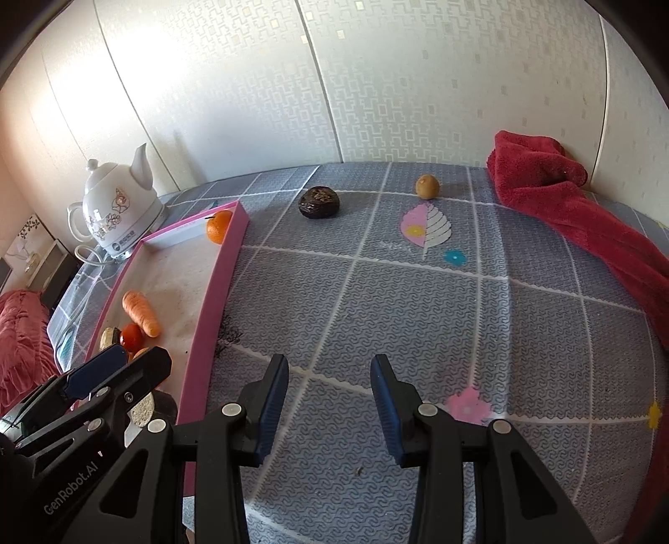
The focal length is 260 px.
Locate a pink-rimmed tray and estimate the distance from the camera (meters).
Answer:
(218, 293), 0.207 meters

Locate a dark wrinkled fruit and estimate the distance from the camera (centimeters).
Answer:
(319, 202), 24.6 centimeters

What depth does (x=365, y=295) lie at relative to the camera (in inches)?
7.55

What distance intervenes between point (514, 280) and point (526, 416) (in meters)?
0.103

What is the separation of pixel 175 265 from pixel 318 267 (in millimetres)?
194

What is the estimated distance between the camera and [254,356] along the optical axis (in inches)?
7.07

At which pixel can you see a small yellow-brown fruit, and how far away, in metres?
(427, 186), 0.230 metres

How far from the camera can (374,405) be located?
0.466 ft

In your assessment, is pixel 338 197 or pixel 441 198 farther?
pixel 338 197

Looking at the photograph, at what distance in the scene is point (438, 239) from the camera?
20.8 cm

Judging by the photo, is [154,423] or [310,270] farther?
[310,270]

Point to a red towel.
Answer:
(586, 218)

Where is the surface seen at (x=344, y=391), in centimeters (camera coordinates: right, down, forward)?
(1.0, 6.2, 15.2)

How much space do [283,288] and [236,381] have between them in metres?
0.085

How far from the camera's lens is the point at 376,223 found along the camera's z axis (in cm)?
23.8

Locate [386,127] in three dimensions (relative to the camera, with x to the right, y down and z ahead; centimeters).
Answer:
(7.4, -21.4, 27.8)

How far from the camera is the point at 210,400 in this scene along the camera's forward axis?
0.544ft

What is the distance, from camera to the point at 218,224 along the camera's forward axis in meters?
0.250

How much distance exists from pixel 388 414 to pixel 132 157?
0.695 meters

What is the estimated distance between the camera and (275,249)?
249mm

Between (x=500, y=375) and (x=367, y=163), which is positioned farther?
(x=367, y=163)

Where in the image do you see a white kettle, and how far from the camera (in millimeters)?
(117, 209), 298 millimeters
